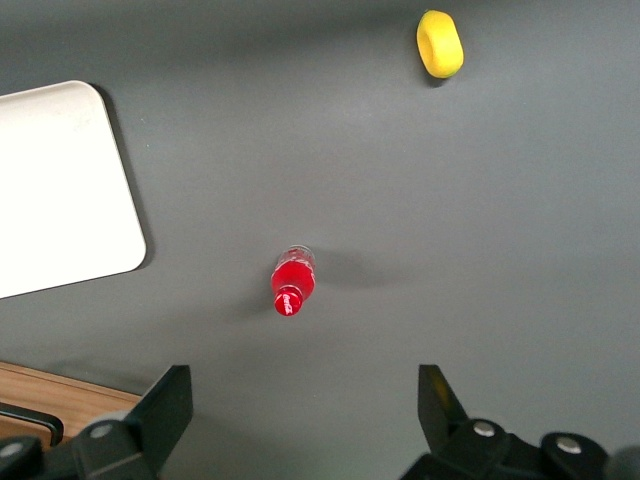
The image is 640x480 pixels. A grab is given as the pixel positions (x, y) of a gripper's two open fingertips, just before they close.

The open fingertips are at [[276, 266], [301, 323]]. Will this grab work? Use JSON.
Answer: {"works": true}

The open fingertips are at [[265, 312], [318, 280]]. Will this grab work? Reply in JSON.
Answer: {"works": true}

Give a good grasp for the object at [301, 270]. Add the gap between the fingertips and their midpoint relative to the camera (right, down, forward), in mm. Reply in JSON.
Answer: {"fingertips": [[268, 284], [317, 295]], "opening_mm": 53, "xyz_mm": [-33, 53, 413]}

